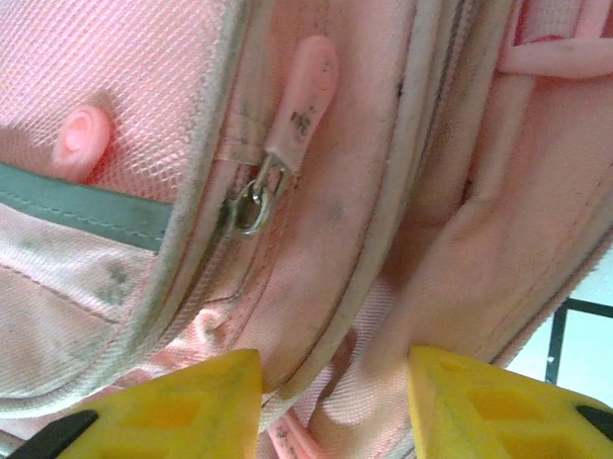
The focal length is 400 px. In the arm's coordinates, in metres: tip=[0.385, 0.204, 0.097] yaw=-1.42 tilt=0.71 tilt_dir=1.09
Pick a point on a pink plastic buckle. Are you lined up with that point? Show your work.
Pink plastic buckle: at (605, 43)
Where the gripper would land if lowered vertically: (338, 364)
Gap right in the picture ≈ 0.051 m
Gap up in the picture ≈ 0.071 m
Picture right, in the arm's axes = (cos(yaw), sin(yaw)) = (cos(-1.42), sin(-1.42)) = (0.150, -0.989)
Picture up, in the arm's axes = (-sin(yaw), cos(yaw)) = (0.989, 0.150)
Move = gap right × picture right + gap up × picture up = 0.051 × (0.150, -0.989) + 0.071 × (0.989, 0.150) = (0.078, -0.040) m
Goal = tip + move = (0.385, 0.204) + (0.078, -0.040) = (0.463, 0.164) m
Length of the move = √(0.078² + (-0.040)²) = 0.088 m
Lined up (within 0.02 m)? 0.088 ≥ 0.02, so no
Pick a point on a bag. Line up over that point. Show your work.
Bag: at (502, 198)
Where the gripper would land if lowered vertically: (338, 364)
Gap right in the picture ≈ 0.031 m
Gap up in the picture ≈ 0.039 m
Picture right, in the arm's axes = (cos(yaw), sin(yaw)) = (cos(-1.42), sin(-1.42)) = (0.150, -0.989)
Picture up, in the arm's axes = (-sin(yaw), cos(yaw)) = (0.989, 0.150)
Move = gap right × picture right + gap up × picture up = 0.031 × (0.150, -0.989) + 0.039 × (0.989, 0.150) = (0.043, -0.025) m
Goal = tip + move = (0.385, 0.204) + (0.043, -0.025) = (0.428, 0.179) m
Length of the move = √(0.043² + (-0.025)²) = 0.050 m
Lined up before moving (within 0.02 m)? 0.050 ≥ 0.02, so no
